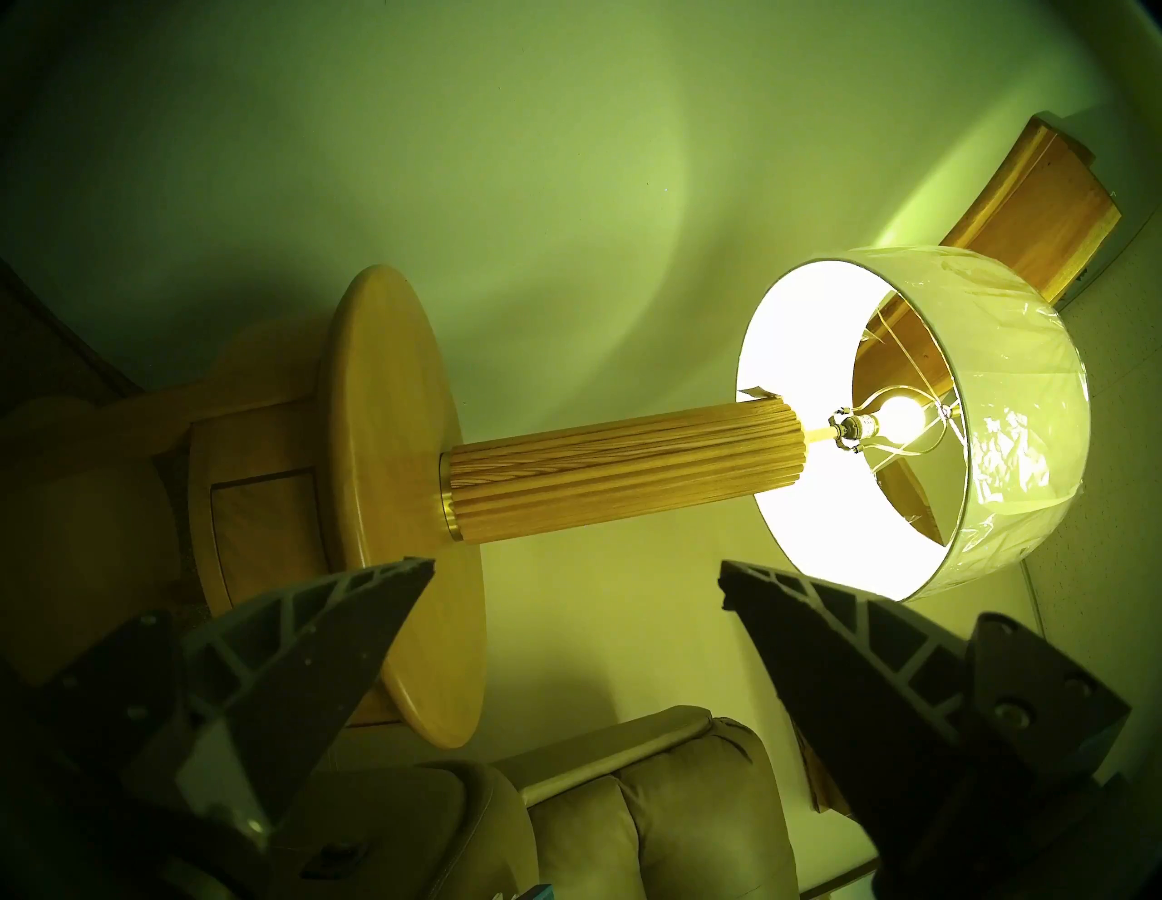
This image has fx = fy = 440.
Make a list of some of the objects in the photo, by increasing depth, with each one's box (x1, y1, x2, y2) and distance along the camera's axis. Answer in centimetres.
- table lamp: [440, 247, 1089, 600], 49.3 cm
- brown leather recliner: [271, 707, 798, 900], 65.0 cm

